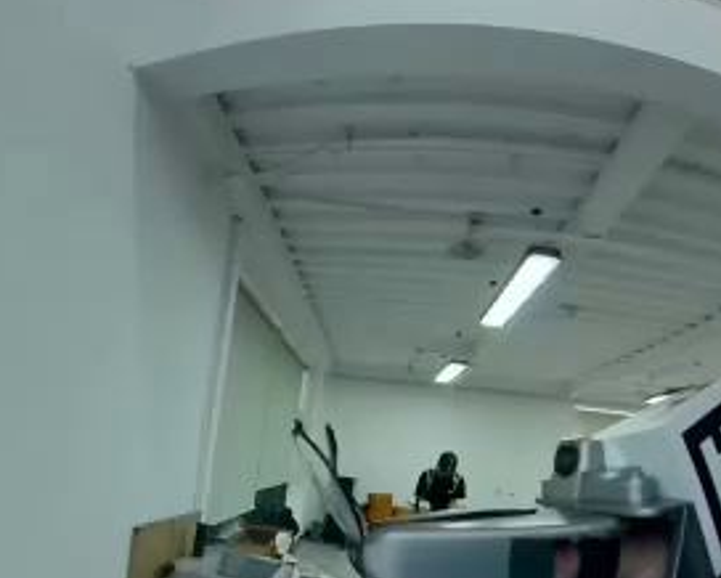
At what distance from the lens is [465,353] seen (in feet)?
14.839

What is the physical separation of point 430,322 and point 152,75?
3.134 metres

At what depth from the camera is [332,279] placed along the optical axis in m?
3.313

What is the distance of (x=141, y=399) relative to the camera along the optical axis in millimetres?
1269

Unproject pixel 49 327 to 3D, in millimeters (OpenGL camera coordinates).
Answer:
(-801, -59, -846)

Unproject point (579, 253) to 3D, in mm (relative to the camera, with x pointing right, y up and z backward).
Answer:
(1458, 283, -2760)

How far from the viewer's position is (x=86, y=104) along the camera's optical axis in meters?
1.029

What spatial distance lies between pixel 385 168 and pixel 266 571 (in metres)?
2.145

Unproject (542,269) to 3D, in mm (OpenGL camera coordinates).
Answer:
(1003, 136, -2314)

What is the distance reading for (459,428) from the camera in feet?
15.630

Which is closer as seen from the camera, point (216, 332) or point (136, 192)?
point (136, 192)

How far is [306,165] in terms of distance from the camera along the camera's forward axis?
7.273 feet

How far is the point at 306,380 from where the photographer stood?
4.598 m

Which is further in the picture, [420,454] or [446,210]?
[420,454]

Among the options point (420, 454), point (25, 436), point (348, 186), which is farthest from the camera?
point (420, 454)

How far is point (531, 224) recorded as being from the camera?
99.85 inches

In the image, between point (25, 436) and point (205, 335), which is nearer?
point (25, 436)

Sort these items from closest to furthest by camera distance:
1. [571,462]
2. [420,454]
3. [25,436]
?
[571,462]
[25,436]
[420,454]

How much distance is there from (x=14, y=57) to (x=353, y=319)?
3447mm

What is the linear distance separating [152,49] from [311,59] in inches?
21.88

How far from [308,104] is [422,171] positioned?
0.689 metres

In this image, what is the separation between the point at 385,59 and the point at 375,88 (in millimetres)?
495

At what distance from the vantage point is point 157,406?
1.382m
